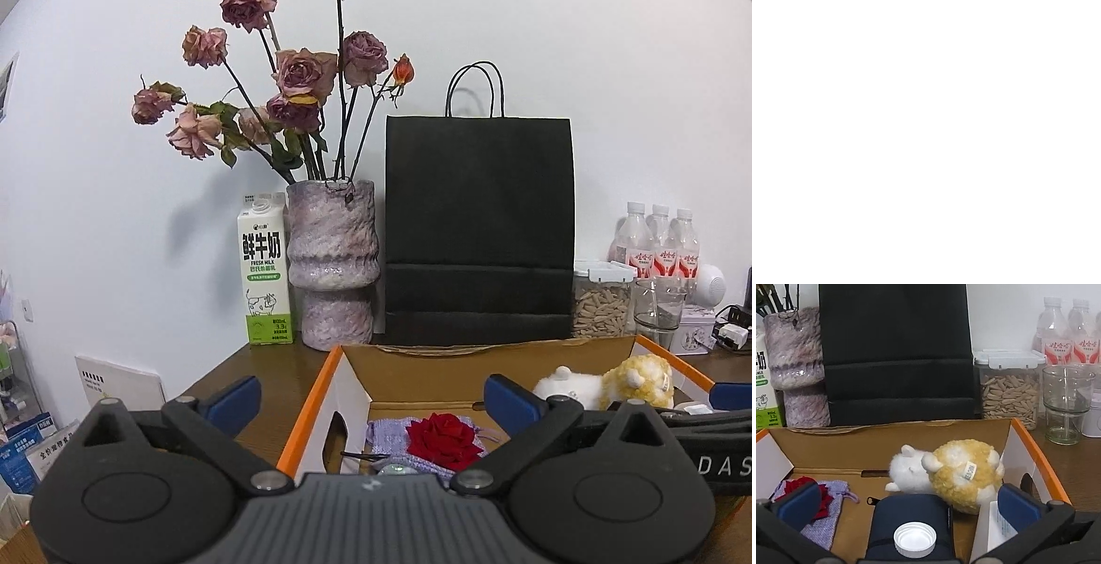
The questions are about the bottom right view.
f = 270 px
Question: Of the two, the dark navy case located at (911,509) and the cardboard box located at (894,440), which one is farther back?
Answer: That would be the cardboard box.

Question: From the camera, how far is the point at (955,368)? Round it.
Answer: The camera is 42 centimetres from the point at (955,368).

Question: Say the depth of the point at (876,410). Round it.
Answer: It's about 46 centimetres away.

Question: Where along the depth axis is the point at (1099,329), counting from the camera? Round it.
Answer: I'd say 43 centimetres.

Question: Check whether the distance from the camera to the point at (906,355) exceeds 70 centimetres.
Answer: no

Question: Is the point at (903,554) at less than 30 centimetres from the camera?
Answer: yes

